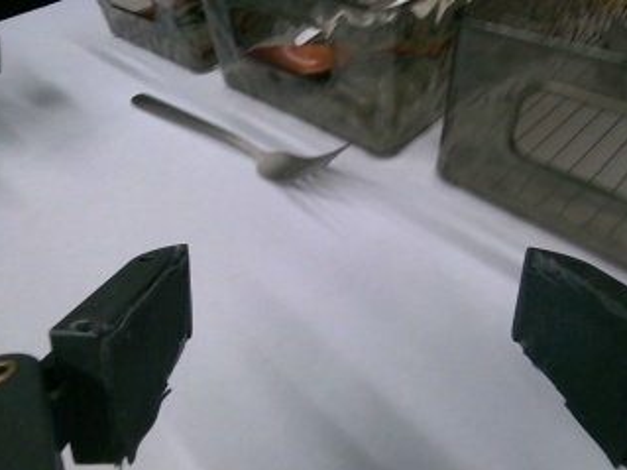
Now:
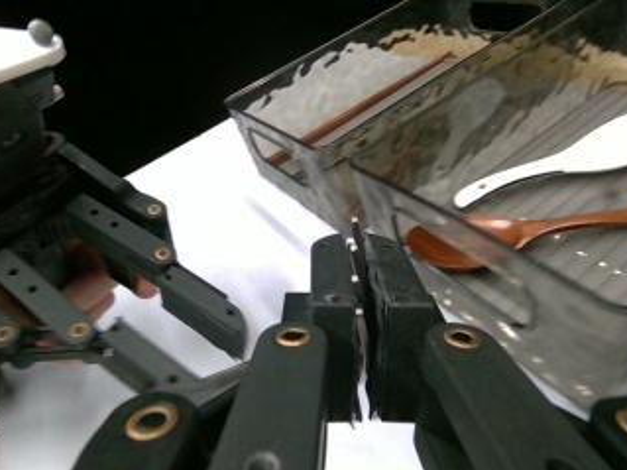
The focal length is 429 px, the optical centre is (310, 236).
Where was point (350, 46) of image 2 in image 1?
out of view
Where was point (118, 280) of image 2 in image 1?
out of view
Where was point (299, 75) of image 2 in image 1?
out of view
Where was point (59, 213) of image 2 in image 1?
out of view
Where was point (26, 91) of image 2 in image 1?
out of view
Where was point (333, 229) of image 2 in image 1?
[183, 68]
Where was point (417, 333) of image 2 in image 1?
on the gripper
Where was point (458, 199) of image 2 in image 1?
[297, 40]
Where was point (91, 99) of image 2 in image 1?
out of view
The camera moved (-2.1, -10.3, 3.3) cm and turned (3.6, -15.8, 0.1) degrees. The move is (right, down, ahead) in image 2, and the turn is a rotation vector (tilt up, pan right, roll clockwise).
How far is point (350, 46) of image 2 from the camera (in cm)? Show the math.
In image 1: out of view, so can't triangulate
Depth by eye ≈ 41.0 cm
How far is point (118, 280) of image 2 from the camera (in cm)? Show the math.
In image 1: out of view, so can't triangulate
Depth by eye ≈ 20.9 cm
